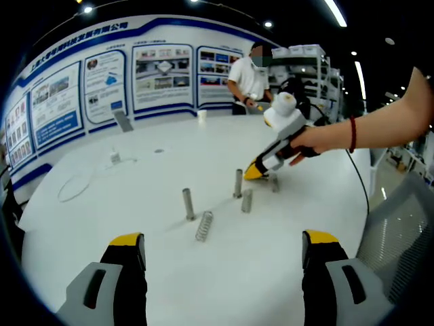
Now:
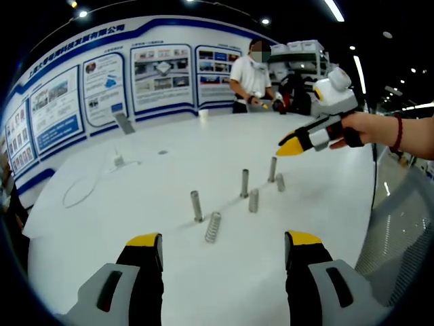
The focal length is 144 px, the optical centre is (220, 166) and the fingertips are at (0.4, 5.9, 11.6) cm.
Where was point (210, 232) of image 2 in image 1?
[201, 231]
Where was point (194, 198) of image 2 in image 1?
[186, 196]
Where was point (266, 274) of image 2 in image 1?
[259, 274]
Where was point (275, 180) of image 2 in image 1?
[269, 181]
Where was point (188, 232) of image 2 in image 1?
[179, 230]
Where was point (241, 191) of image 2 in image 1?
[235, 191]
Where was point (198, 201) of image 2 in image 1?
[190, 199]
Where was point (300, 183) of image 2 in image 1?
[294, 185]
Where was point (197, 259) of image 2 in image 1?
[187, 257]
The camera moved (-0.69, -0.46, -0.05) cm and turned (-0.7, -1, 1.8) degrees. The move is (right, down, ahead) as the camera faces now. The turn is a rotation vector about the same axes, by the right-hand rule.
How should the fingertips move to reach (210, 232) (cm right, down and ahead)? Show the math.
Same point in image 1: (201, 231)
Lens distortion: small
Corrected for the turn = (201, 231) rotated by (0.7, 1, -1.8) degrees = (206, 229)
Shift in x = 206 - 210 = -4 px, too small to triangulate
Estimated depth: about 20.1 cm
Right of the camera: about -1.5 cm
Down from the camera: about 9.9 cm
Offset = (right, down, depth) - fingertips = (-1.5, 9.9, 20.1) - (0.4, 5.9, 11.6) = (-1.9, 4.0, 8.5) cm
Between the fingers? no
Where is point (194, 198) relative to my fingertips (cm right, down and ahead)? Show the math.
Same point in image 1: (186, 196)
Lens distortion: small
Corrected for the turn = (186, 196) rotated by (0.7, 1, -1.8) degrees = (190, 195)
Shift in x = 190 - 194 = -4 px, too small to triangulate
Estimated depth: about 19.9 cm
Right of the camera: about -3.7 cm
Down from the camera: about 4.6 cm
Offset = (right, down, depth) - fingertips = (-3.7, 4.6, 19.9) - (0.4, 5.9, 11.6) = (-4.1, -1.3, 8.3) cm
Between the fingers? no
